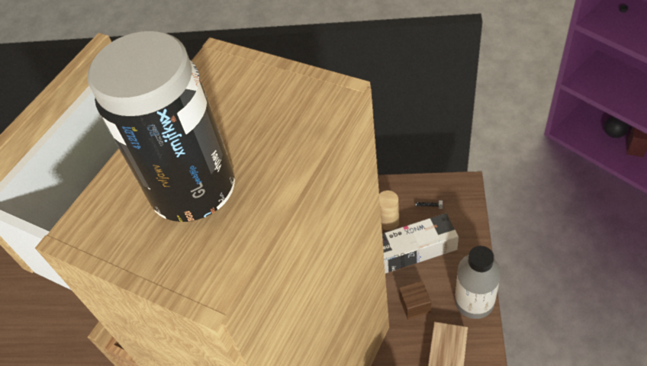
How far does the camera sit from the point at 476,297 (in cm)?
84.3

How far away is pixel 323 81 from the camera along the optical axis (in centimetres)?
54.6

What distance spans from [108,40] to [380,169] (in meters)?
0.794

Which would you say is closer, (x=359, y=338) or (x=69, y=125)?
(x=69, y=125)

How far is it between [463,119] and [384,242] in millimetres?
393

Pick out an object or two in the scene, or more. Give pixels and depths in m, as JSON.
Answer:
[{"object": "cylinder", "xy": [389, 210], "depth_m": 0.945}, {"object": "jar", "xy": [162, 124], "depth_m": 0.393}]

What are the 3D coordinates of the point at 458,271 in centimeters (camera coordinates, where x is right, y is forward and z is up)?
(17.0, 84.1, -11.1)

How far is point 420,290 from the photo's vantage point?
2.914ft

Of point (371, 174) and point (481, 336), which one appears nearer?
point (371, 174)

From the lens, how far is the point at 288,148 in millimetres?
508

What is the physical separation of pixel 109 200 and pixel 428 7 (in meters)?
2.202

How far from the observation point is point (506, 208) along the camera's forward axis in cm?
195.7

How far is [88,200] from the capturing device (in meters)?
0.500

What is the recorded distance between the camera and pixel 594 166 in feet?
6.593

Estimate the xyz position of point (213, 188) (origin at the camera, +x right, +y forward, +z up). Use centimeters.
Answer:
(-7.5, 45.7, -0.4)

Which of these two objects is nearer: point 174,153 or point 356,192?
point 174,153

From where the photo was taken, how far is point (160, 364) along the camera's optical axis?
1.961 feet

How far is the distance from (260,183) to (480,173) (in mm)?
611
